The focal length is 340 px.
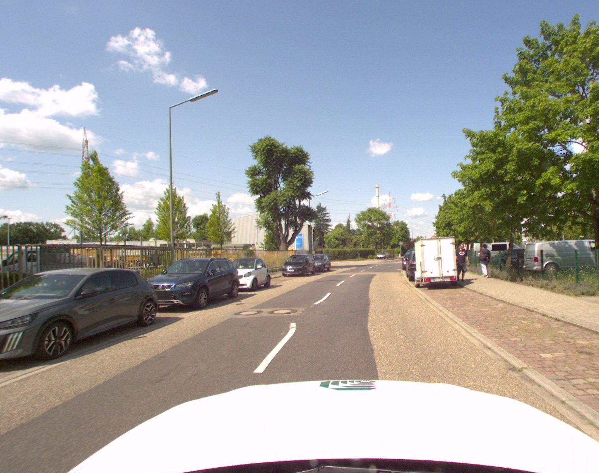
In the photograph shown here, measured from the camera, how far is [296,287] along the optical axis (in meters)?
16.8

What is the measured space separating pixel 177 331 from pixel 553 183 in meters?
11.9

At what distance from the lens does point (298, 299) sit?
11831mm

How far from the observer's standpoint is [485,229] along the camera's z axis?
21567 millimetres

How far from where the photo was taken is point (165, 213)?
19589mm

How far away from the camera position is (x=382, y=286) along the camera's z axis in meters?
15.2

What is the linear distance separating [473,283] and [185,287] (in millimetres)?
11199

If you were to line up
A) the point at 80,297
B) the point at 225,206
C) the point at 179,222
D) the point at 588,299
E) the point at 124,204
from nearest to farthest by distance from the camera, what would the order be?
the point at 80,297
the point at 588,299
the point at 124,204
the point at 179,222
the point at 225,206

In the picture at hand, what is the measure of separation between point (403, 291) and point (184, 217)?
42.1ft

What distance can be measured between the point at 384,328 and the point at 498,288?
745 centimetres

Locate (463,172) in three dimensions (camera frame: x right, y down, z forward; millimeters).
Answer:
(7186, -2747, 14211)

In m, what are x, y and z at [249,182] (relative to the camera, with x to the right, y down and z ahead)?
(-4.91, -5.50, 36.86)

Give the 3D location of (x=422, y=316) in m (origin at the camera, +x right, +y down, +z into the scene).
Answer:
(2.98, 1.91, 7.83)

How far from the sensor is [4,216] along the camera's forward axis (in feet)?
36.3

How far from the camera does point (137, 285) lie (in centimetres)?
862

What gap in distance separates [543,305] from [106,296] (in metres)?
9.85

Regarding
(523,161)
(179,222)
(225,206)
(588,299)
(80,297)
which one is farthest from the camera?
(225,206)

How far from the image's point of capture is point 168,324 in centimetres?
874

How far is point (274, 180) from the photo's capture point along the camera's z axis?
119 feet

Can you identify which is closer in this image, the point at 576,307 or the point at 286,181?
the point at 576,307

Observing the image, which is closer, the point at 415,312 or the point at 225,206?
the point at 415,312

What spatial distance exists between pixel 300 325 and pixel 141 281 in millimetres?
4214
